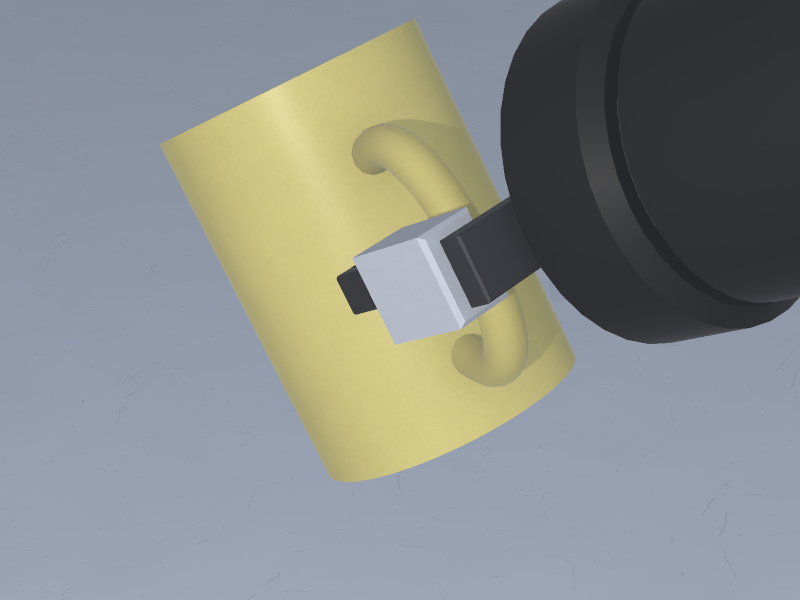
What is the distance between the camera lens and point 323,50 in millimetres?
1587

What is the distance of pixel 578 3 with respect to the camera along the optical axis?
301mm

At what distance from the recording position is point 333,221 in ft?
1.17

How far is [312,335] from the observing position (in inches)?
14.47

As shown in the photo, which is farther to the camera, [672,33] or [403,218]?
[403,218]

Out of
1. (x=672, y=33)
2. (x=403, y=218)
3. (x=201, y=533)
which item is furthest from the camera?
(x=201, y=533)

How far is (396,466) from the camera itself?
37.1cm

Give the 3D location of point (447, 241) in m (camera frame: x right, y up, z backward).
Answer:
(0.009, 0.011, -0.297)

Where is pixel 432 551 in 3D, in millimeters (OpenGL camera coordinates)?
(16, -121, -752)

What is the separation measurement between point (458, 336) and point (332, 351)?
0.03 meters

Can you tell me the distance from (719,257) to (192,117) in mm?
1138

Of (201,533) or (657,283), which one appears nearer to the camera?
(657,283)

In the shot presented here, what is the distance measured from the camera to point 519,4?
1.77 m

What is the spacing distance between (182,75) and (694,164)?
4.182ft

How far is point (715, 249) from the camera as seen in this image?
27.8 centimetres

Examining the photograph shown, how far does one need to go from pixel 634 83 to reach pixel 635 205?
2.2cm

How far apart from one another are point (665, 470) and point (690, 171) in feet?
1.87

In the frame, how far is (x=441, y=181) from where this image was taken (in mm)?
328

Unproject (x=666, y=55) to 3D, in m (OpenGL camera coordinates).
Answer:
(0.047, 0.043, -0.273)

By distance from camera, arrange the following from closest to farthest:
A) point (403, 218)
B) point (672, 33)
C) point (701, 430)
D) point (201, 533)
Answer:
point (672, 33), point (403, 218), point (201, 533), point (701, 430)

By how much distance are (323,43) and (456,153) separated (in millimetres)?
1265

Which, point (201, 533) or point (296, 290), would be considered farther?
point (201, 533)

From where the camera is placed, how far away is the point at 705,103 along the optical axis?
265 mm
